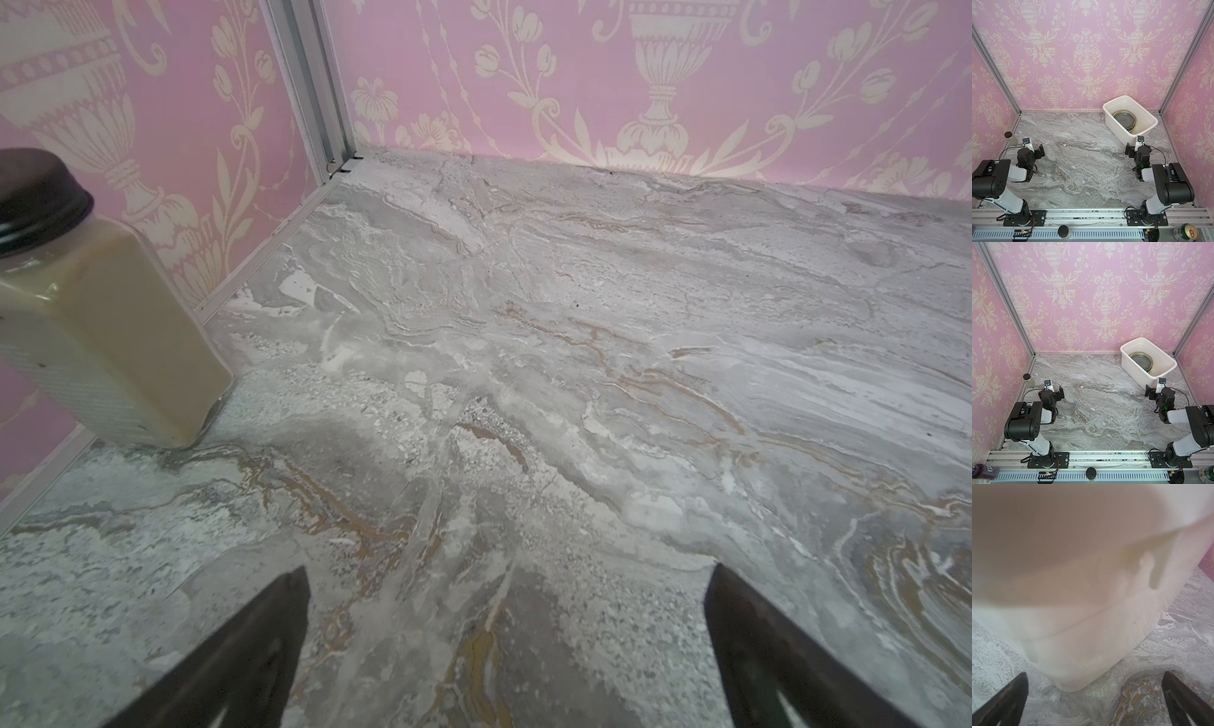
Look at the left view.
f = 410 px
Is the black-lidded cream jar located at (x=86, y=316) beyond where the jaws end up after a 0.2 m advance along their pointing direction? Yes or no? no
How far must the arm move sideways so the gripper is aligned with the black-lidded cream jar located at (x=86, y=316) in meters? left 0.136 m
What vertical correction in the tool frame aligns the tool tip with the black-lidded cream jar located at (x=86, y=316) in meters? up 0.039 m
